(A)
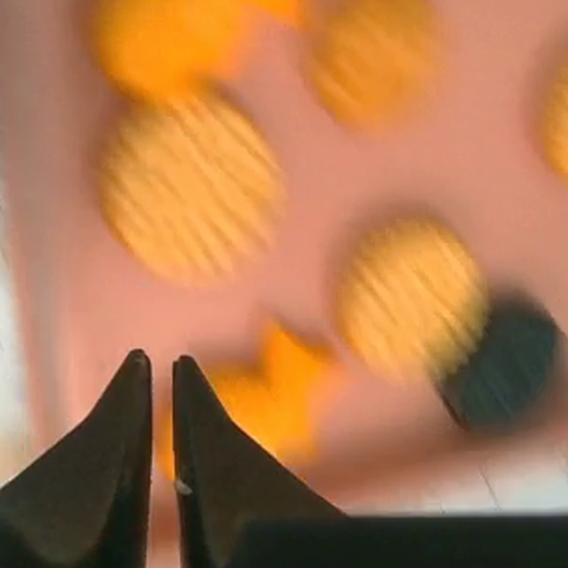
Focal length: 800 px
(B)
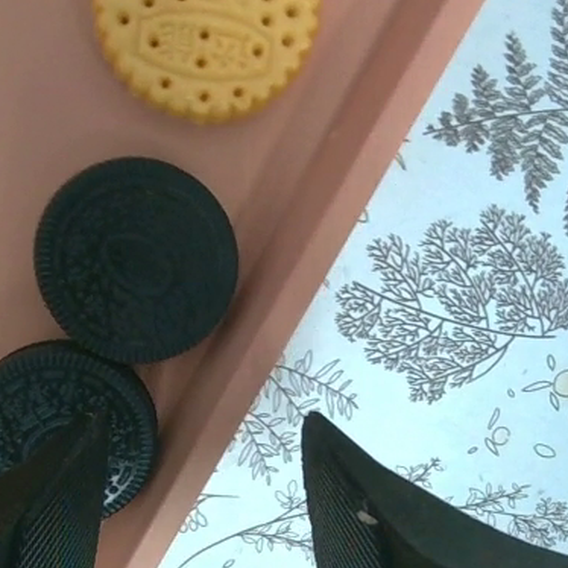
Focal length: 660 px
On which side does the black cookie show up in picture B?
Left.
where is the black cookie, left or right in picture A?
Right.
